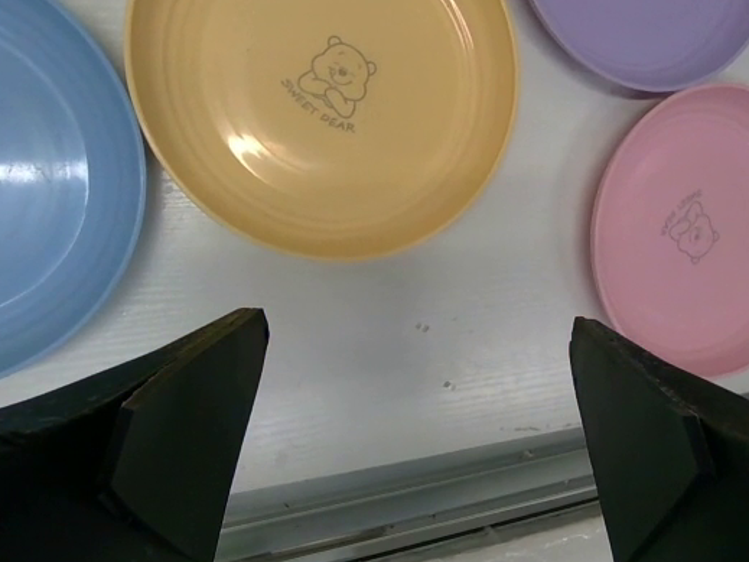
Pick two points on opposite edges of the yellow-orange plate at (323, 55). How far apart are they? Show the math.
Physical size: about 19.6 cm
Edges: (130, 85), (517, 85)
Size in the image = 517 - 130 = 387 px
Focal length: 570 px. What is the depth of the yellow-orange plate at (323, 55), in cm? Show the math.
Depth = focal length * physical size / size in the image = 570 * 19.6 / 387 = 28.9 cm
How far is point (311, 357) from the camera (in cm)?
32.1
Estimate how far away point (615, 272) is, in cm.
37.7
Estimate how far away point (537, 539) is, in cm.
37.8
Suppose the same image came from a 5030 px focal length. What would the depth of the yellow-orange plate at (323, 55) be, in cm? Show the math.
Depth = focal length * physical size / size in the image = 5030 * 19.6 / 387 = 254.7 cm
